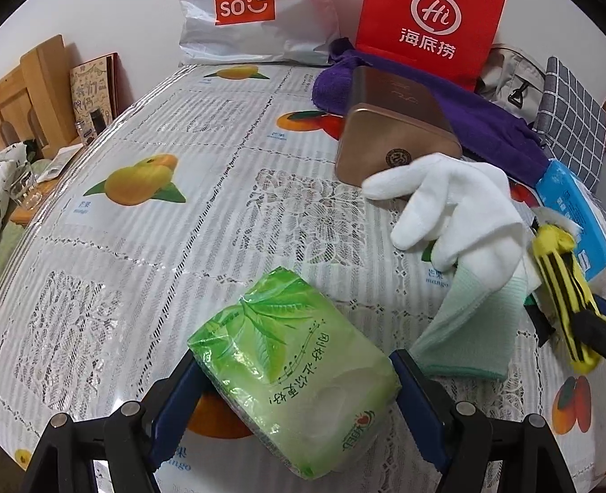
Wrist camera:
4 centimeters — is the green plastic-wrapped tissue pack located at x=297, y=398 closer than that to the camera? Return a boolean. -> False
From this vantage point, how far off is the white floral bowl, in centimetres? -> No white floral bowl in this image.
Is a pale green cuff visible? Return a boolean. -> True
